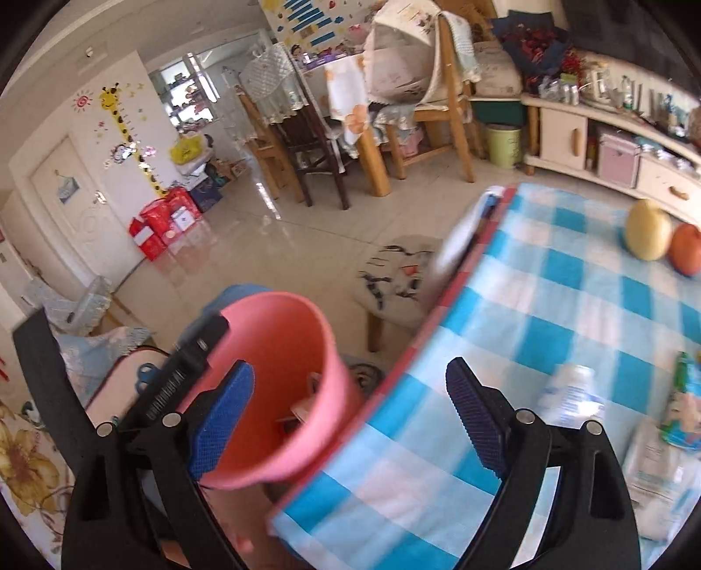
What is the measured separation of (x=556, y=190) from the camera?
34.7cm

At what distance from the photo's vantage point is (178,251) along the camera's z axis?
6.999 ft

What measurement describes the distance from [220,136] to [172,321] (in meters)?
2.616

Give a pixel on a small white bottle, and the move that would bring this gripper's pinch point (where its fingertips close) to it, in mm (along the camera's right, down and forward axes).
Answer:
(569, 399), offset (167, 48, 16)

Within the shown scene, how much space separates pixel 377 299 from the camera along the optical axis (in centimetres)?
57.9

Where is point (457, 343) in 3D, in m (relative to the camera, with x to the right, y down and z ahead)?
(0.100, 0.051, 0.240)

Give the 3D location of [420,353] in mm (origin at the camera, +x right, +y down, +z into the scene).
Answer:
(64, 59, 243)

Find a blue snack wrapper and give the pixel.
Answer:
(688, 407)

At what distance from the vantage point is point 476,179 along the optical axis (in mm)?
1268

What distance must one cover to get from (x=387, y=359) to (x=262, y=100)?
4.197ft

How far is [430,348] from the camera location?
0.795 feet

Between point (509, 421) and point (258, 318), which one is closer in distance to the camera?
point (509, 421)

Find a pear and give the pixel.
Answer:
[648,234]

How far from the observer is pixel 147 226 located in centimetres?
212.9

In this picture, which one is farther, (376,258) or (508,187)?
(376,258)

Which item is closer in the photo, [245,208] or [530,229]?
[530,229]

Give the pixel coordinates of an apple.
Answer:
[686, 250]

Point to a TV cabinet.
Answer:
(562, 137)

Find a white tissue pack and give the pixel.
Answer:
(657,473)

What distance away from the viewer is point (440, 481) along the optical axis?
0.164m

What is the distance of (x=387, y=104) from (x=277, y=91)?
597 millimetres

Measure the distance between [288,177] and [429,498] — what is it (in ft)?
5.756

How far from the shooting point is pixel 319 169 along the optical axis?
1.406 m
